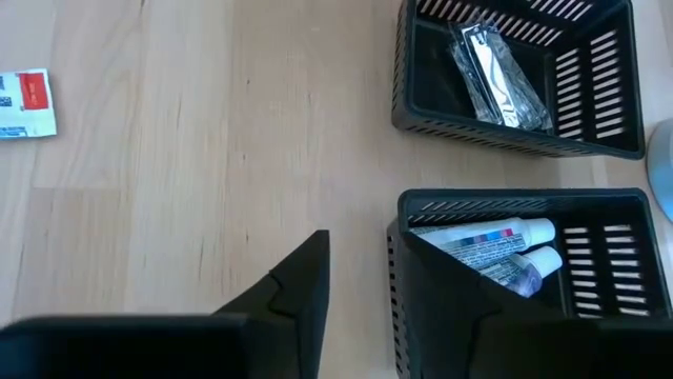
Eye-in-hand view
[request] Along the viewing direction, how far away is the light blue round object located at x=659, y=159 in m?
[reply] 0.26 m from the camera.
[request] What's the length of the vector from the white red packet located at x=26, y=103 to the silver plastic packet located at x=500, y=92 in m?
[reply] Roughly 0.28 m.
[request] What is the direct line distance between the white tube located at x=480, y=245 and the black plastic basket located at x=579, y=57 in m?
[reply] ~0.16 m
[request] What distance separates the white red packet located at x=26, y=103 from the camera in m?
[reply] 0.17 m.
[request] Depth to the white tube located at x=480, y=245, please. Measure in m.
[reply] The camera is 0.20 m from the white tube located at x=480, y=245.
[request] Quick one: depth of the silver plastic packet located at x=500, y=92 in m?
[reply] The silver plastic packet located at x=500, y=92 sits about 0.23 m away.
